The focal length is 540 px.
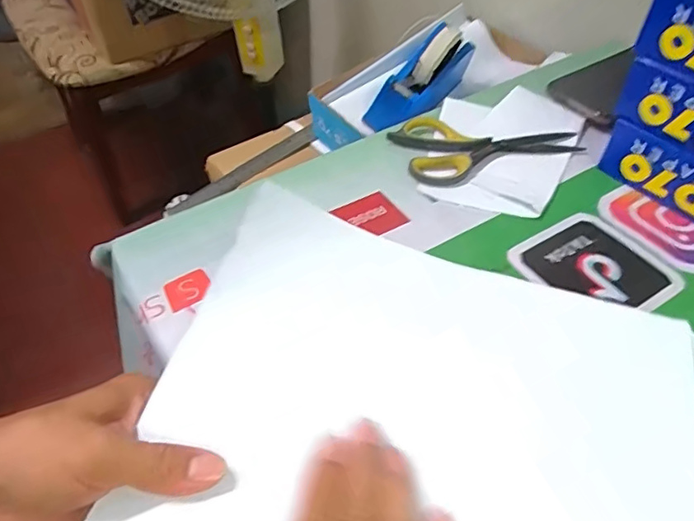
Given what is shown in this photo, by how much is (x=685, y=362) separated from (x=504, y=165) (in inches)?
8.96

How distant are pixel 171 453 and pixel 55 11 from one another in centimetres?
128.6

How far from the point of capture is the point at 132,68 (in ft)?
3.590

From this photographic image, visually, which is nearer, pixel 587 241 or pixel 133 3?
pixel 587 241

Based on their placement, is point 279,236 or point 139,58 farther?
point 139,58

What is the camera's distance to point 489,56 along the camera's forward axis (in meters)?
0.754

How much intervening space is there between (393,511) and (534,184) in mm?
308

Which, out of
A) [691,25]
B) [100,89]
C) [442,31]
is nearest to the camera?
[691,25]

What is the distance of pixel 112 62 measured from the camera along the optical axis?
110.1cm

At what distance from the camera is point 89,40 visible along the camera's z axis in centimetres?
106.2

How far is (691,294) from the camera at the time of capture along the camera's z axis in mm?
390

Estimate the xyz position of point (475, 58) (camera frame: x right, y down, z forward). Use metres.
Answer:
(0.180, -0.283, 0.760)

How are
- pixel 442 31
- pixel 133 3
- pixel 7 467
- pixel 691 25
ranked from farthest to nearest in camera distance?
pixel 133 3, pixel 442 31, pixel 691 25, pixel 7 467

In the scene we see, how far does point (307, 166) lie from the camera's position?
0.487 m

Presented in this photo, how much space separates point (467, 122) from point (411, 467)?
0.350m

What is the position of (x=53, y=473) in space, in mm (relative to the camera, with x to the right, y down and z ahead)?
(-129, 94, 238)

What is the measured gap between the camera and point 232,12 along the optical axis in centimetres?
90.9

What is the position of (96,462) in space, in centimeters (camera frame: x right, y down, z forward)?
(-11.1, 8.9, 23.9)

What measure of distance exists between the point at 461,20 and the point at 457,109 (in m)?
0.338

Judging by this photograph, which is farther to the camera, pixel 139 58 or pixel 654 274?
pixel 139 58

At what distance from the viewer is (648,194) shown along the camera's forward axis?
1.495 ft

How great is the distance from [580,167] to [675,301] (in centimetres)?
14.9

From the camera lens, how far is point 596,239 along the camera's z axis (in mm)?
422
